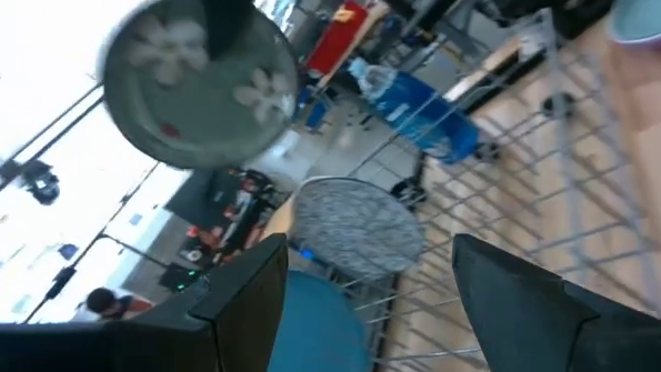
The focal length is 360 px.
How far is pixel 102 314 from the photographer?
2.849 meters

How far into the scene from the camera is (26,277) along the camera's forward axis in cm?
339.2

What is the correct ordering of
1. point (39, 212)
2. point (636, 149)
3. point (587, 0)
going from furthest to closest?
1. point (39, 212)
2. point (587, 0)
3. point (636, 149)

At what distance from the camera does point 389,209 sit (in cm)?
52.0

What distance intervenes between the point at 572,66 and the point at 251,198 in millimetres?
2810

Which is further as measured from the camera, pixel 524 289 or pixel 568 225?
pixel 568 225

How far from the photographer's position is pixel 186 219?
3006 mm

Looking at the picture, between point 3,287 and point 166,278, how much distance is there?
1.458 metres

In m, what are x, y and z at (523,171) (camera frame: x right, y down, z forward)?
(0.283, -0.021, 0.517)

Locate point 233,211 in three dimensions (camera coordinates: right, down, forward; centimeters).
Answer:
(-84.2, 22.4, 316.6)

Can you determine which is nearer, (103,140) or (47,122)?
(47,122)

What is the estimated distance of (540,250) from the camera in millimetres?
417

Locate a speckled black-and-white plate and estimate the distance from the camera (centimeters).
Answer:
(357, 227), 56.5 centimeters

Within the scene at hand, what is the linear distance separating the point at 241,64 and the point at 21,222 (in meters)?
4.124

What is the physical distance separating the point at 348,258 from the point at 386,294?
0.343ft

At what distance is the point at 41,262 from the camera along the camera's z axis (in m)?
3.442

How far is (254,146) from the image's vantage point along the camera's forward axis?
44.5 centimetres

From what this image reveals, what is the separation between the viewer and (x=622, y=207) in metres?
0.359
